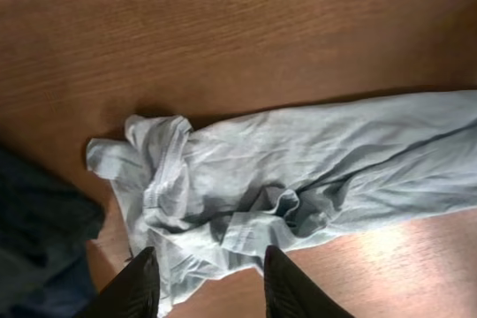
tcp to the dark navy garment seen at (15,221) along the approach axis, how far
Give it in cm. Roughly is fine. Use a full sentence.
Only counting the approach direction, the dark navy garment seen at (15,221) is forward of the fingertip plane by 13 cm.
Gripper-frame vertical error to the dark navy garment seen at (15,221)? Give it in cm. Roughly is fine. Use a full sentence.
In the gripper frame, the vertical correction needed to align with the dark navy garment seen at (15,221) is 8 cm down.
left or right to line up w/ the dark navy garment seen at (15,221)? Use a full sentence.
In this image, the dark navy garment seen at (15,221) sits on the gripper's left.
